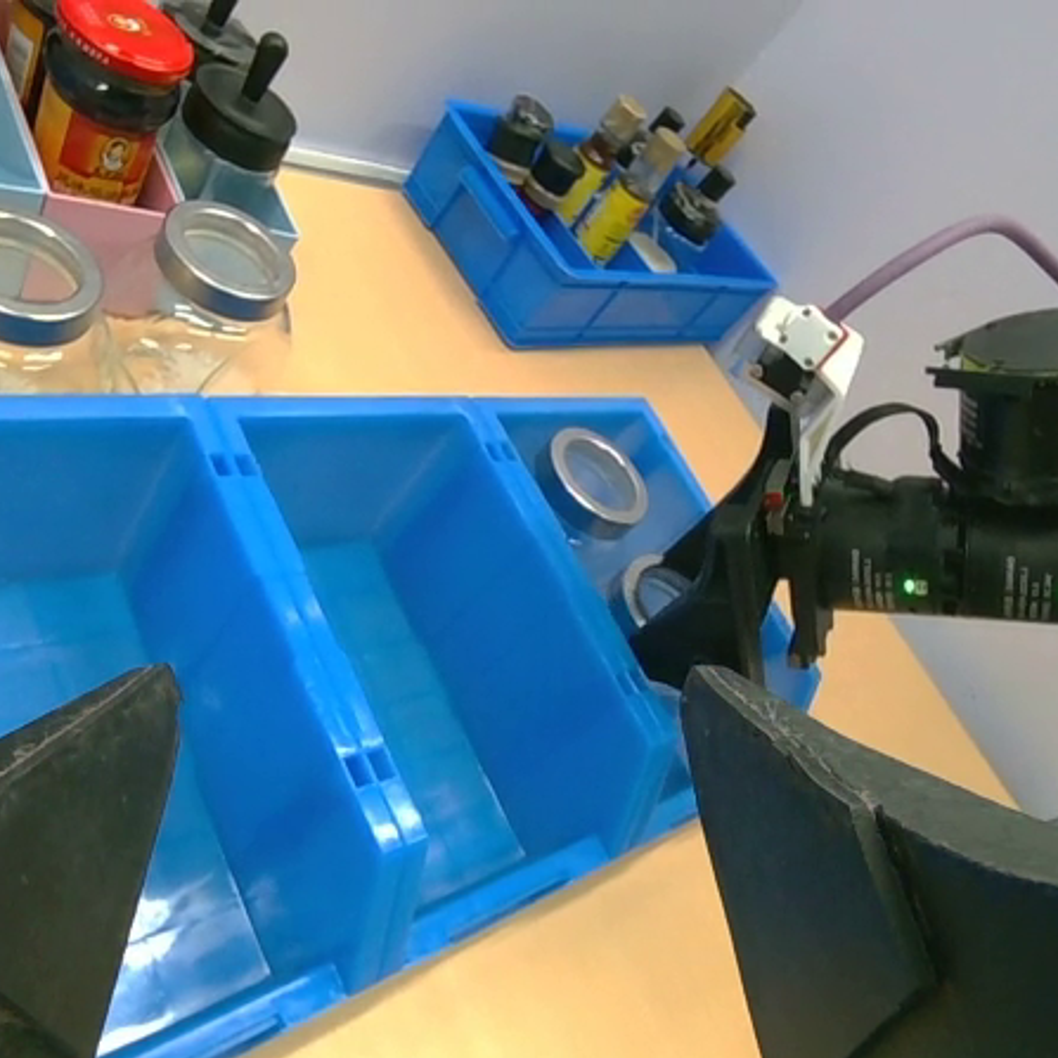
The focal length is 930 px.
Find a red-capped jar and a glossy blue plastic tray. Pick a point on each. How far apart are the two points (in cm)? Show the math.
Red-capped jar: pixel (119, 57), depth: about 43.6 cm
Glossy blue plastic tray: pixel (429, 734), depth: about 49.0 cm
Gap across the image: about 36.1 cm
Depth gap = 49.0 - 43.6 = 5.4 cm
Straight-line distance = sqrt(gap across the image^2 + depth gap^2) = sqrt(36.1^2 + 5.4^2) = 36.5 cm
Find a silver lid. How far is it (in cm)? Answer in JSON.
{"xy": [3, 271], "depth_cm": 37.5}
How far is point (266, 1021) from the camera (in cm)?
31.7
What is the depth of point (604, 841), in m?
0.438
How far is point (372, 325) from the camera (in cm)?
66.5
